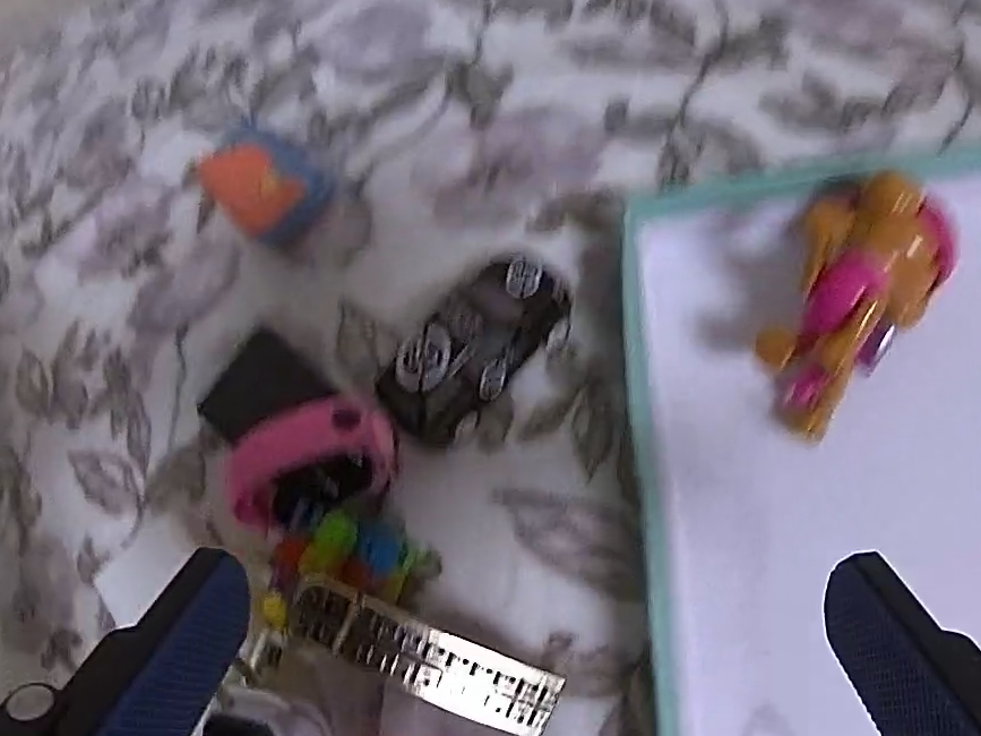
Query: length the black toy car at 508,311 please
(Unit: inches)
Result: 2.8
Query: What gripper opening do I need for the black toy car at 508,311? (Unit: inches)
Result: 1.3
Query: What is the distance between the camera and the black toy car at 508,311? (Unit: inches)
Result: 8.8
